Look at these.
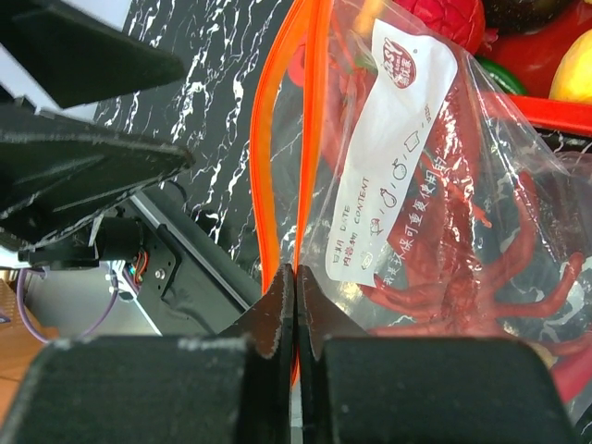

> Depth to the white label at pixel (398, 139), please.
~18.7 centimetres
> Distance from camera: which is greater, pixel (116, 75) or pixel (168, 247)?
pixel (168, 247)
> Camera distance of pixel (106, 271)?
~59.2 centimetres
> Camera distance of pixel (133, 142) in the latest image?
~14.6 centimetres
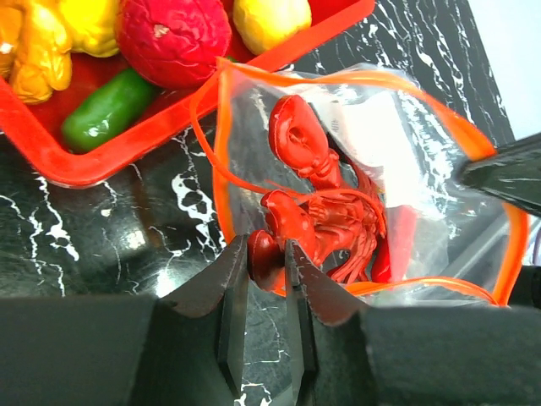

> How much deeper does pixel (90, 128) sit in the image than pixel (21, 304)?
~16.1 centimetres
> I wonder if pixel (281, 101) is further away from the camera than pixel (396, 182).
no
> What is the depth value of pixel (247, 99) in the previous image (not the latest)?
~43.2 centimetres
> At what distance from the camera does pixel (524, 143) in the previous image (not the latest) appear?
~21.3 centimetres
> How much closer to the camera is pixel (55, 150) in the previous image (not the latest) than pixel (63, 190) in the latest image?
8.0 centimetres
